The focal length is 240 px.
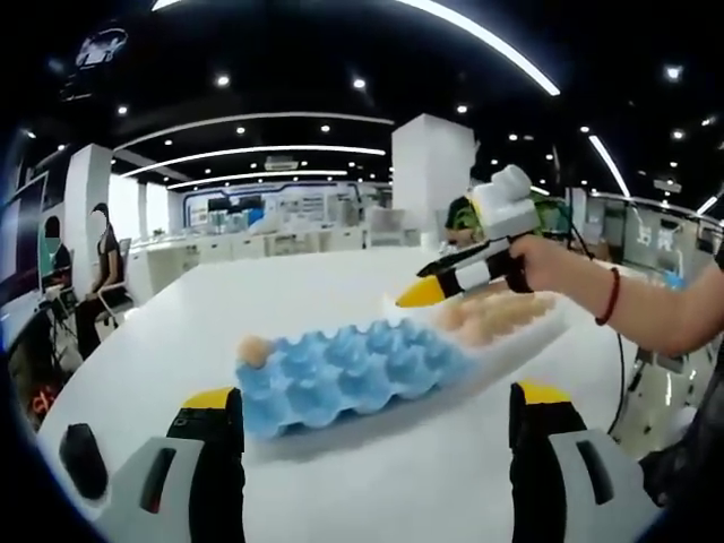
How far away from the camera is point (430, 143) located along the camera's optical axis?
10.702 ft

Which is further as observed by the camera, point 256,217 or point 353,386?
point 256,217

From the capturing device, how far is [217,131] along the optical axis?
337.7 cm

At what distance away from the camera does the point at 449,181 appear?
11.504ft

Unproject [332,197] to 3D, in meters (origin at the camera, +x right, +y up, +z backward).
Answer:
(-1.039, 2.072, -5.991)

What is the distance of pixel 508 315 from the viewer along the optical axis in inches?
12.21

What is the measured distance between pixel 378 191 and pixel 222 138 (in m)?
4.345

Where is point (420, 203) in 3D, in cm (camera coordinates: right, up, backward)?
(75.9, 115.6, -360.3)

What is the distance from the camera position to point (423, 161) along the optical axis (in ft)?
10.980

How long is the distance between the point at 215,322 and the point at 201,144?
5573 mm

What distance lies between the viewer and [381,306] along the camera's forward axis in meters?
0.495

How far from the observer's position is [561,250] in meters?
0.211

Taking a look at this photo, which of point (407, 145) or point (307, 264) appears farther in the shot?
point (407, 145)

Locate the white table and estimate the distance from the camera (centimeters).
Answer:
[283, 300], 51.9 centimeters

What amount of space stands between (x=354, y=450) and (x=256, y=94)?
4.031 meters

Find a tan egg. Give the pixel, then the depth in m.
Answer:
[255,352], 0.232 m

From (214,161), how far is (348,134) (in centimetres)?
368.1

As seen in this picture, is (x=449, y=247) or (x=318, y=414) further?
(x=449, y=247)

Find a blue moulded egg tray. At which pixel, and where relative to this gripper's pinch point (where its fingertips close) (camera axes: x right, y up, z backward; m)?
(339, 379), offset (-0.027, -0.044, -0.082)

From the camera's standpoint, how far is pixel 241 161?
5250 millimetres
